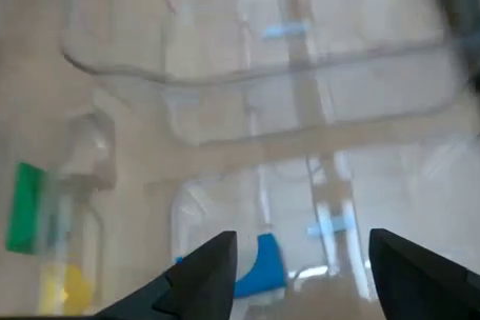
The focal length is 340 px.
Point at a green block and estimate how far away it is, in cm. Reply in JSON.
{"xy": [21, 234], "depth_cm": 22.3}
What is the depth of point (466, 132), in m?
0.234
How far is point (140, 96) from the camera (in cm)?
28.0
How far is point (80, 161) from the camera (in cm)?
23.8
